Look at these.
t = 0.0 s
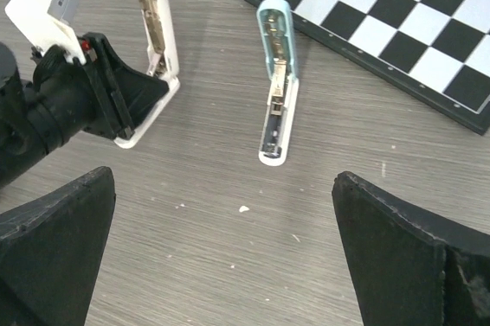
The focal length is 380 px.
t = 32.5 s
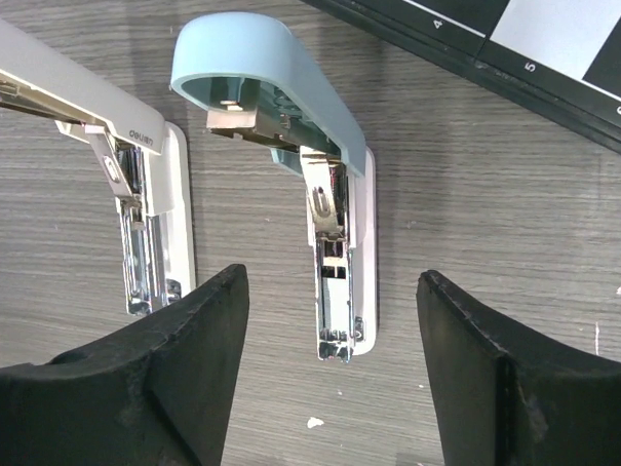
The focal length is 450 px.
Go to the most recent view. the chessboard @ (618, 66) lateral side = right
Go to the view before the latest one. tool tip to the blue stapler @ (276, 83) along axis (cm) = 21.6
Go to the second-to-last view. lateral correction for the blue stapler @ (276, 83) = right
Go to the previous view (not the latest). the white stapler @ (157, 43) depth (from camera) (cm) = 41.3
